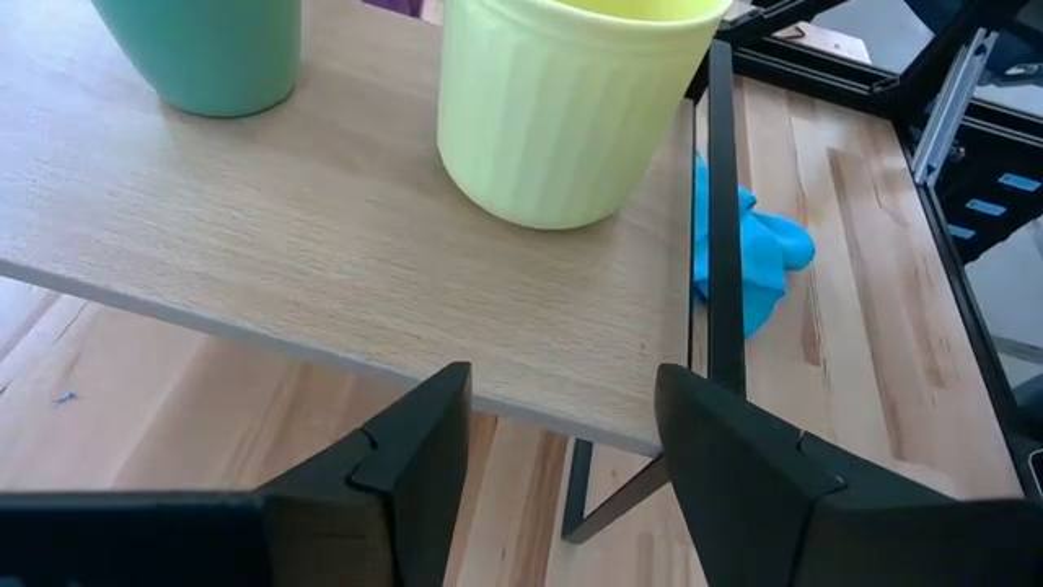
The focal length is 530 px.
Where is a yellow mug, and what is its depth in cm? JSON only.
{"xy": [561, 106], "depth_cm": 15.4}
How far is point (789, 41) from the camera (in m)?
0.617
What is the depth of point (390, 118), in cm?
22.9
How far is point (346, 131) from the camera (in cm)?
21.9
